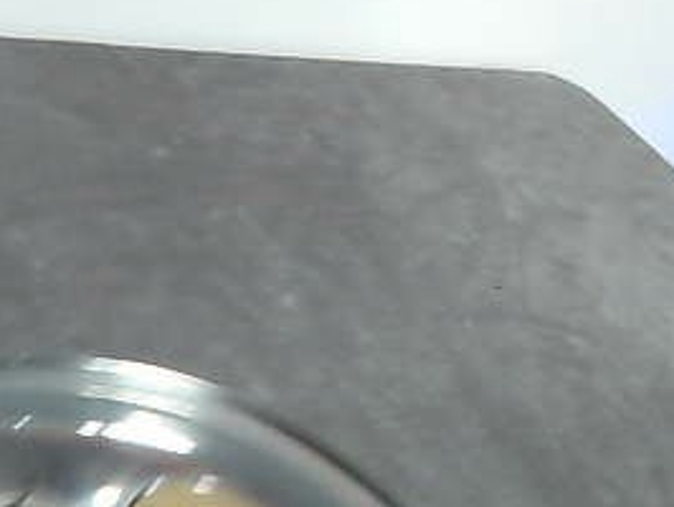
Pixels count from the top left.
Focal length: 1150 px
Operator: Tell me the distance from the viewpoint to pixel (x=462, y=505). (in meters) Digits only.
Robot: 0.612
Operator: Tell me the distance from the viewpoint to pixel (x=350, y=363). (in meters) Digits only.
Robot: 0.668
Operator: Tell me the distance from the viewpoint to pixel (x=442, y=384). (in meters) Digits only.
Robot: 0.692
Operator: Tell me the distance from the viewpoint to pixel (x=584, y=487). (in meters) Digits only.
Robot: 0.668
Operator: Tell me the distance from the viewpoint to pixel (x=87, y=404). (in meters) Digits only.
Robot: 0.373
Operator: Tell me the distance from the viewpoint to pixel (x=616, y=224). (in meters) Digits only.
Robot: 0.966
